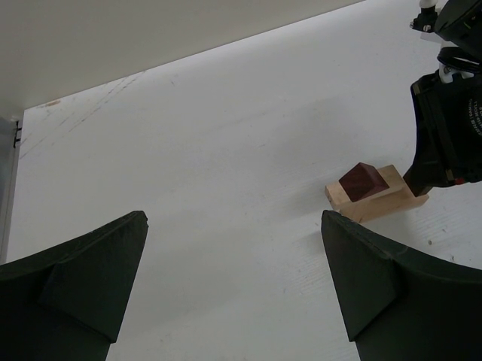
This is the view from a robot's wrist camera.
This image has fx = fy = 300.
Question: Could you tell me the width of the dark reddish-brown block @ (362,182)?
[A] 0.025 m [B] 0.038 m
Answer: B

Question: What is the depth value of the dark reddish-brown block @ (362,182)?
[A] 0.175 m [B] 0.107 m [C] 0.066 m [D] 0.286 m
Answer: D

